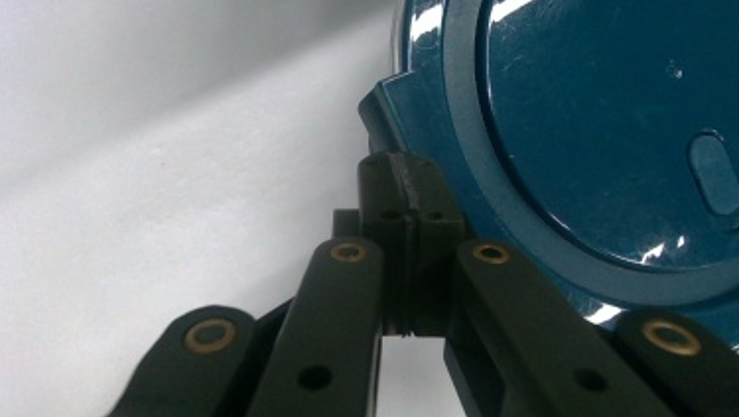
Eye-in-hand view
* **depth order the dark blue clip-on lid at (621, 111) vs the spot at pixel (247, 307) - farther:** The spot at pixel (247, 307).
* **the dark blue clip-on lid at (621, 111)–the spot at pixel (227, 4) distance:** 14.1 cm.
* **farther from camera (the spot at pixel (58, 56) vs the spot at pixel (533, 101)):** The spot at pixel (58, 56).
